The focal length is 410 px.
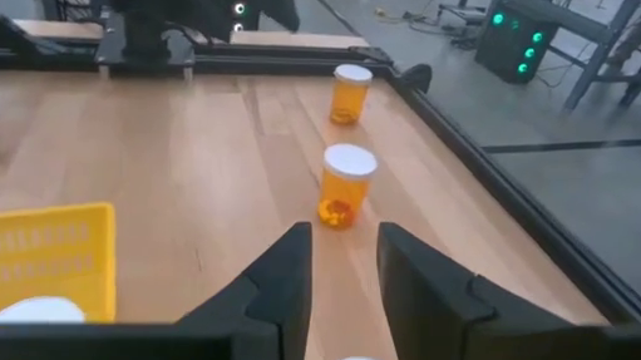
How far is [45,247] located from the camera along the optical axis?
261 millimetres

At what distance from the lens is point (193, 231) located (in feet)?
1.10

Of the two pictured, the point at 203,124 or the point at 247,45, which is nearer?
the point at 203,124

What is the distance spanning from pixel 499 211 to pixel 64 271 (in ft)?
1.29

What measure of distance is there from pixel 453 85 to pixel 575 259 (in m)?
2.92

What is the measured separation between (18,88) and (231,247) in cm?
35.0

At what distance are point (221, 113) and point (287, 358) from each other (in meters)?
0.46

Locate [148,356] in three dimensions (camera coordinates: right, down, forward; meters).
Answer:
(-0.014, 0.015, 0.033)

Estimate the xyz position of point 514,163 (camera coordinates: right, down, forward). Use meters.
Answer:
(1.084, -0.091, 2.297)

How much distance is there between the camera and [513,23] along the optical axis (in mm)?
3260

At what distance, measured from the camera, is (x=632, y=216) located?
2066mm

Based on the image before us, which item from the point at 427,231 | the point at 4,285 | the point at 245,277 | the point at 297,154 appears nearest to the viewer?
the point at 245,277

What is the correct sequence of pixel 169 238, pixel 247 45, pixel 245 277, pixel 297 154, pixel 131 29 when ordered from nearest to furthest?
pixel 245 277, pixel 169 238, pixel 297 154, pixel 131 29, pixel 247 45

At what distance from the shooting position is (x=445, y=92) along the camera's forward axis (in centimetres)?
294.8

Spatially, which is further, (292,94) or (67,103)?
(292,94)

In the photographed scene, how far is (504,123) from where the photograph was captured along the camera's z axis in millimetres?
2698

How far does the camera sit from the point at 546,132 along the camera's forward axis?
269.0cm

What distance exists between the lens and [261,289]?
0.07 m

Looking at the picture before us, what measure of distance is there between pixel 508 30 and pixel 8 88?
3.57 metres

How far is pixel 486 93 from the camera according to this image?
10.046 ft

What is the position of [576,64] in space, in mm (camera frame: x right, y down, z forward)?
(2020, -911, 3250)

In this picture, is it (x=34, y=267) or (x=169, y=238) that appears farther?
(x=169, y=238)

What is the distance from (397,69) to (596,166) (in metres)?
2.33
